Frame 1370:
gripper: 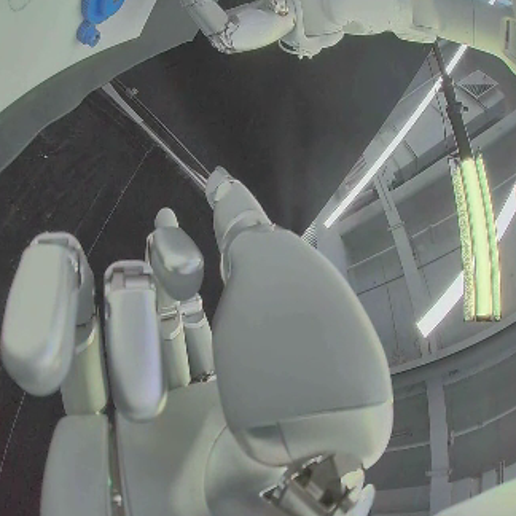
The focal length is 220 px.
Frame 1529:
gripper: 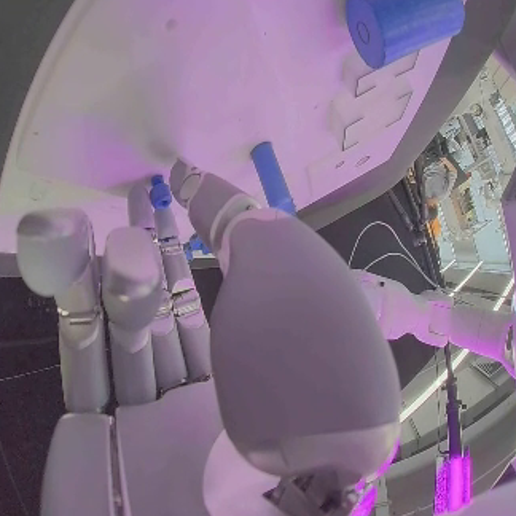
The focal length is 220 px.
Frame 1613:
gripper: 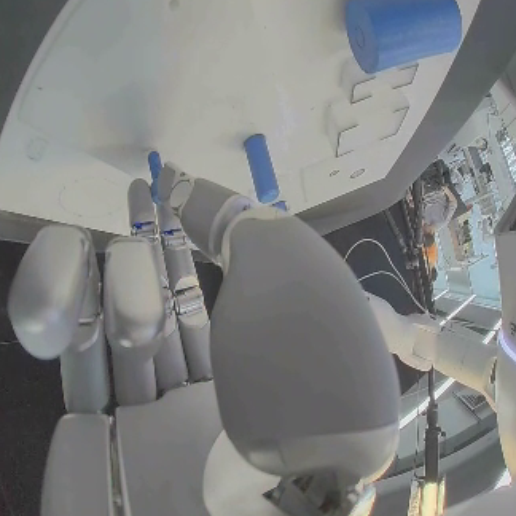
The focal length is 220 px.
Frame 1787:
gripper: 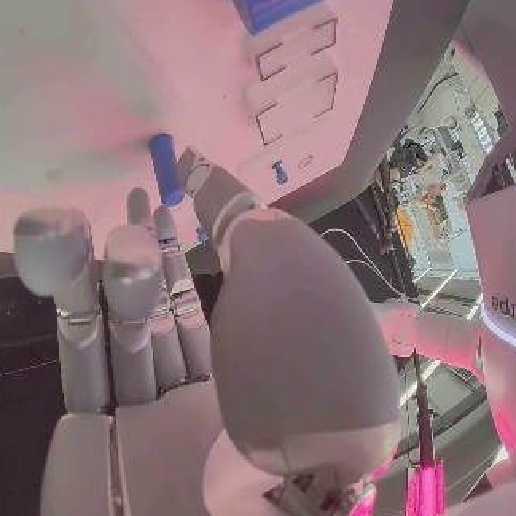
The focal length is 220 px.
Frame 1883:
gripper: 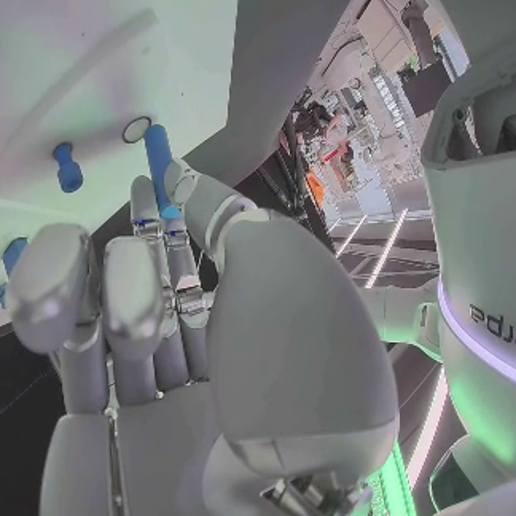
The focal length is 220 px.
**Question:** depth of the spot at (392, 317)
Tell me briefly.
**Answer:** Looks like 0.4m.

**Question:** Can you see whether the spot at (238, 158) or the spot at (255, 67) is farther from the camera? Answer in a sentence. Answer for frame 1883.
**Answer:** The spot at (238, 158) sits farther back.

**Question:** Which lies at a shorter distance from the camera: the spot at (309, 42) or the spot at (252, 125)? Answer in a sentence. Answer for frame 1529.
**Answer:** Pretty sure it's the spot at (309, 42).

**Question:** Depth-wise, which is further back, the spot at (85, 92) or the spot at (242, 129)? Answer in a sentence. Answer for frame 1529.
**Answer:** The spot at (242, 129) is further.

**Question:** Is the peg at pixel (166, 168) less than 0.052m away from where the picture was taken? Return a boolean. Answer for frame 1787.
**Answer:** False

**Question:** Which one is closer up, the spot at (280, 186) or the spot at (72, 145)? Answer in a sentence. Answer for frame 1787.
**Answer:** The closer one is the spot at (72, 145).

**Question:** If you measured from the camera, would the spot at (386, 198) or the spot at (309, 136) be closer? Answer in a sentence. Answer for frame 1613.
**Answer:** The nearer one is the spot at (309, 136).

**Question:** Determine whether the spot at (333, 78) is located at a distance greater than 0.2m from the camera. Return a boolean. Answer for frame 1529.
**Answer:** False

